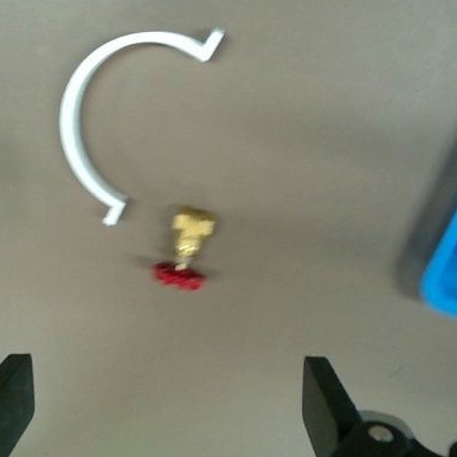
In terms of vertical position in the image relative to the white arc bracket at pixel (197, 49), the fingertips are further down.
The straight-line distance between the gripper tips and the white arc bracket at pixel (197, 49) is 0.286 m.
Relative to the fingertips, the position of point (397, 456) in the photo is lower.
